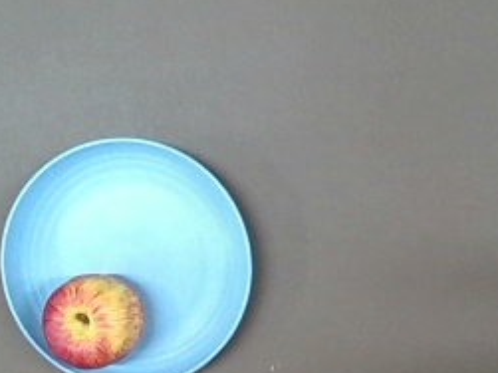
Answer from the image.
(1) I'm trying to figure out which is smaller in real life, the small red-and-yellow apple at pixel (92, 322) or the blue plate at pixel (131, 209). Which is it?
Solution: The small red-and-yellow apple.
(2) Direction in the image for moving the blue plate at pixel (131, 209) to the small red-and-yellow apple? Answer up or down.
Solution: Down.
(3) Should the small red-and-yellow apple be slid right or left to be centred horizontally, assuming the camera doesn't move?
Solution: Right.
